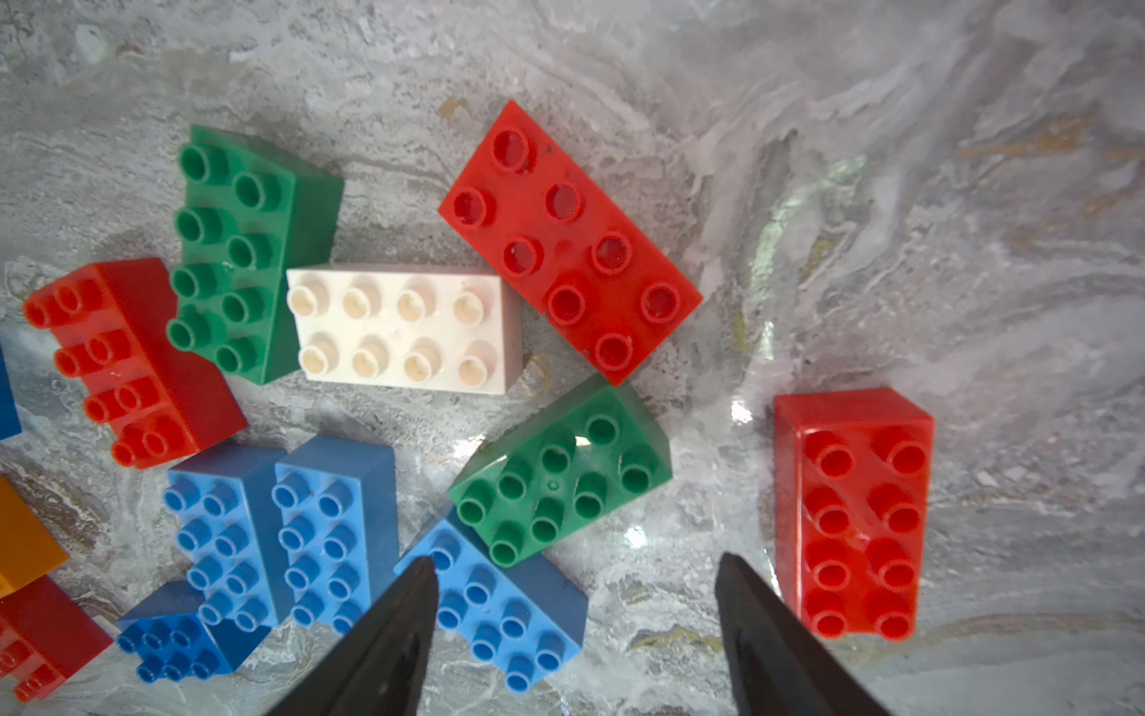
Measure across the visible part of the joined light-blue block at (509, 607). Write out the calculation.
Real size: about 6.2 cm
Endpoints: (424, 529), (567, 660)
Size in pixels = sqrt((567 - 424)^2 + (660 - 529)^2) = 194 px
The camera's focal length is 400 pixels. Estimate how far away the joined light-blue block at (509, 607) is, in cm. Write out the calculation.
Distance from the camera = focal length * real size / size in pixels = 400 * 6.2 / 194 = 12.8 cm
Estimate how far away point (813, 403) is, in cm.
11.3
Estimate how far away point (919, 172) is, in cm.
10.0
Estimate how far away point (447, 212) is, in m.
0.10
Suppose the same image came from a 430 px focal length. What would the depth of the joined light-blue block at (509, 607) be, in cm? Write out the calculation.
Distance from the camera = focal length * real size / size in pixels = 430 * 6.2 / 194 = 13.7 cm
